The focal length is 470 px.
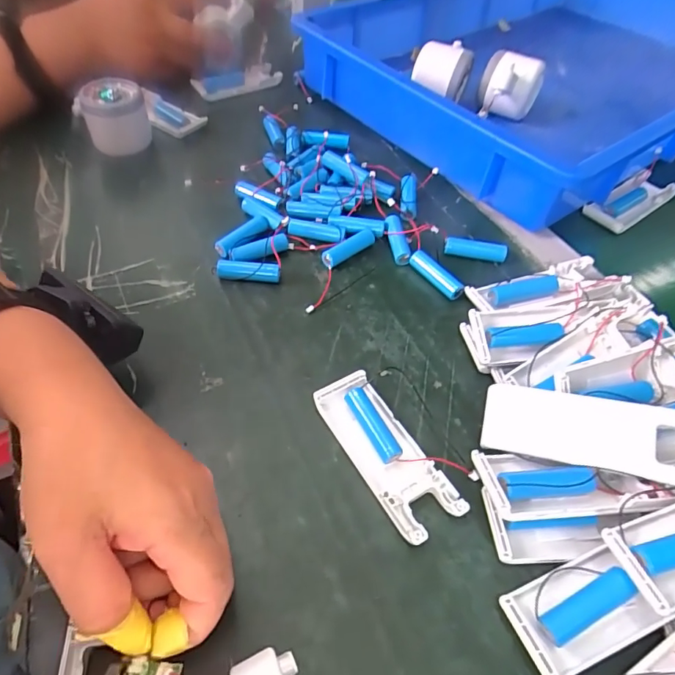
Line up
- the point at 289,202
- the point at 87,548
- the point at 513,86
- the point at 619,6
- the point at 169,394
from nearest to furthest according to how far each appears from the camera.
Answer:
the point at 87,548 → the point at 169,394 → the point at 289,202 → the point at 513,86 → the point at 619,6

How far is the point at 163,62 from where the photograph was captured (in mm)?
536

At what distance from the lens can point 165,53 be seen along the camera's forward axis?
52.4 centimetres

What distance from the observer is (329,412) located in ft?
1.00

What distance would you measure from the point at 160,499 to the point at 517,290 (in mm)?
290

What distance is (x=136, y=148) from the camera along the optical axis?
0.47 m

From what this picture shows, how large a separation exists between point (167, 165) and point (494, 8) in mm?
539

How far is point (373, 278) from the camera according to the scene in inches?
15.08

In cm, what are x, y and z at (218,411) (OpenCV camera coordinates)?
(-7.8, 4.8, 30.5)

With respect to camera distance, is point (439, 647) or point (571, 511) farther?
point (571, 511)

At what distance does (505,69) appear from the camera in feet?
1.57

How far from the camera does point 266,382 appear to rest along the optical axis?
0.32 meters

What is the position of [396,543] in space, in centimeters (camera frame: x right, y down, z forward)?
(3.2, 11.3, 26.3)

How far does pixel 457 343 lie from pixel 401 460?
0.10 meters

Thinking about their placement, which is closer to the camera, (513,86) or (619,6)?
(513,86)

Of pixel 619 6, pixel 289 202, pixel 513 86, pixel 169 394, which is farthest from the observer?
pixel 619 6

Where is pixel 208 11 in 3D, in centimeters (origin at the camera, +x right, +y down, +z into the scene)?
(-15.8, -39.7, 56.1)

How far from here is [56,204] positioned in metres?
0.41

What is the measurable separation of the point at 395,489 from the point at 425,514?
2.1cm

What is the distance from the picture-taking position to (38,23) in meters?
0.53

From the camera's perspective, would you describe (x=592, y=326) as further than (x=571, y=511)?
Yes

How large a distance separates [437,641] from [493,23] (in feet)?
2.61

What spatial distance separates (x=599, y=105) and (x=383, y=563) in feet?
1.94
